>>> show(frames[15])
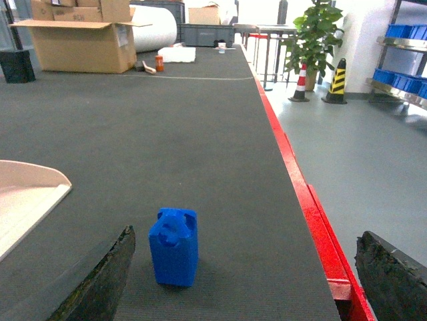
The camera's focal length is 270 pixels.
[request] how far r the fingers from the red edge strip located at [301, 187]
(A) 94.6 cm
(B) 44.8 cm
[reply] (B) 44.8 cm
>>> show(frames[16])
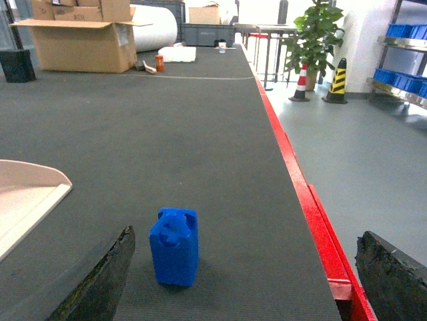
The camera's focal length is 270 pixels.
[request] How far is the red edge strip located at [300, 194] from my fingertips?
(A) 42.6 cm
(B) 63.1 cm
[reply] (A) 42.6 cm
